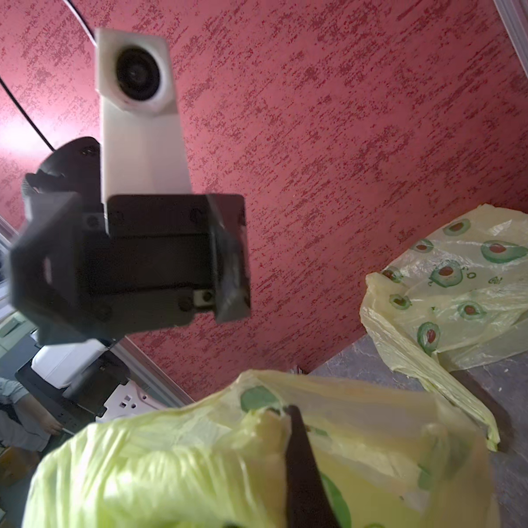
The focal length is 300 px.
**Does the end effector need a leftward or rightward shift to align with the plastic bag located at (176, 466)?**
Left, I think.

